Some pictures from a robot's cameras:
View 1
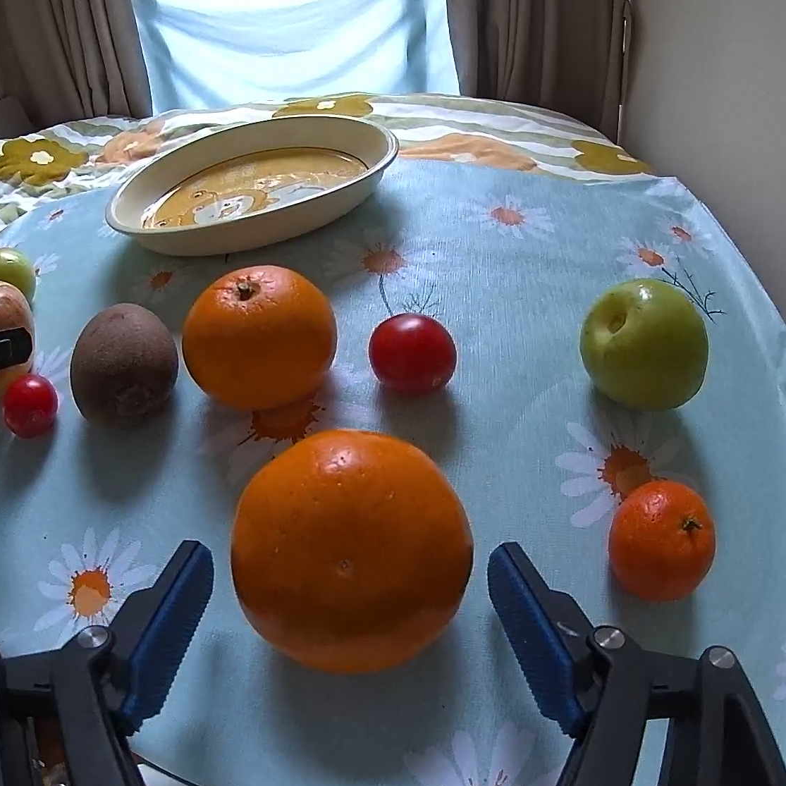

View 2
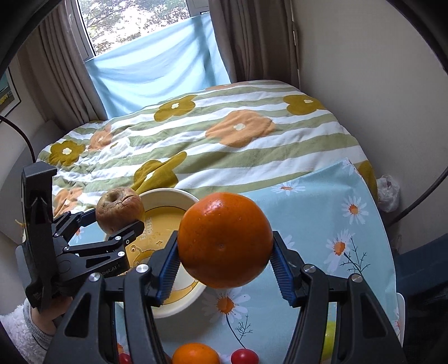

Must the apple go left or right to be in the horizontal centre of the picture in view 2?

Right.

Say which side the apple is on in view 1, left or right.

Right.

